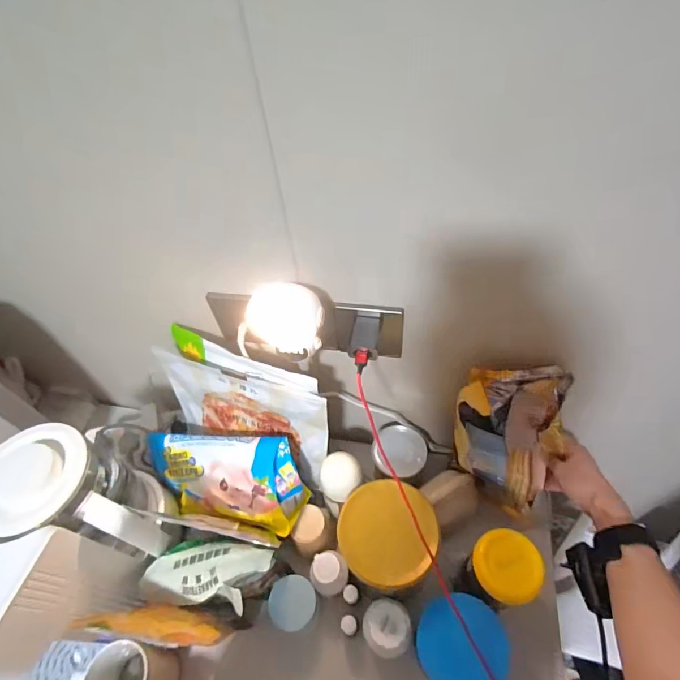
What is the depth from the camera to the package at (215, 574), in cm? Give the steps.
Opposite edges: (149, 565), (267, 586)
Real span parallel to the image plane ≈ 15.3 cm
Span in pixels = √((267 - 149)² + (586 - 565)²) = 120 px
Focal length ≈ 410 px
Depth = focal length × real span / span in pixels = 410 × 15.3 / 120 = 52.3 cm
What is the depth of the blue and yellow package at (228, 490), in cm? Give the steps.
Opposite edges: (163, 483), (308, 488)
Real span parallel to the image plane ≈ 21.5 cm
Span in pixels = √((308 - 163)² + (488 - 483)²) = 145 px
Depth = focal length × real span / span in pixels = 410 × 21.5 / 145 = 60.8 cm
